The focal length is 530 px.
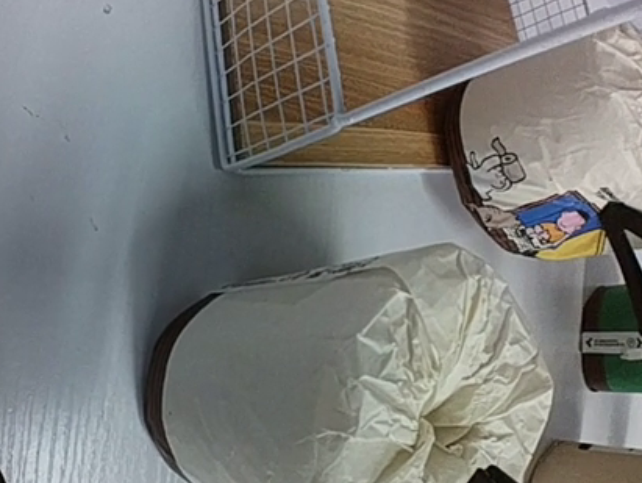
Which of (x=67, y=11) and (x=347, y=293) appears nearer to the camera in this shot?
(x=347, y=293)

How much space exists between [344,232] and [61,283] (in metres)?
0.15

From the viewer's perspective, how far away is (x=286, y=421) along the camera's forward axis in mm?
136

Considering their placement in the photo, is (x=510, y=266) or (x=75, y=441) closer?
(x=75, y=441)

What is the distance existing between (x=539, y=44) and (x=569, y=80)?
159 mm

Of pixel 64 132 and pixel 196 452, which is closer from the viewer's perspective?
pixel 196 452

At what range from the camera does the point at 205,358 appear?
174mm

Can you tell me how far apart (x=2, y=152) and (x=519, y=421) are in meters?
0.22

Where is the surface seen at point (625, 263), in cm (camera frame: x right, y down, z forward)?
(17.8, 1.3, 27.7)

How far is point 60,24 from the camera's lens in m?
0.20

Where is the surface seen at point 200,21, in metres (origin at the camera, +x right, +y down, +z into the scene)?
(-0.057, -0.108, 0.241)

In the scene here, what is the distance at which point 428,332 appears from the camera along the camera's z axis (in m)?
0.15

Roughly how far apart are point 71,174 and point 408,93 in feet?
0.44

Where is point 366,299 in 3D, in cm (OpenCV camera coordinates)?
(1.2, 1.6, 14.3)

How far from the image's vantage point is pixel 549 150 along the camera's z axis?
10.62 inches

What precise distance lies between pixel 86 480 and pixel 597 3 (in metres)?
0.80

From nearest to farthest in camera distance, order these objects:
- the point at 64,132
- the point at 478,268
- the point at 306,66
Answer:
the point at 478,268, the point at 64,132, the point at 306,66

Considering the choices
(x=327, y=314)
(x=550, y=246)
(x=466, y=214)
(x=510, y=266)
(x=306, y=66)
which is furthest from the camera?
(x=510, y=266)

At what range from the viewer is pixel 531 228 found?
305 millimetres

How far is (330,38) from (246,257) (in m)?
0.11

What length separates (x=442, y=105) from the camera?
13.08 inches

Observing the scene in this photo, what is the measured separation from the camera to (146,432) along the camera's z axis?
0.683 ft

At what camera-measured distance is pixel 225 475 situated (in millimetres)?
160
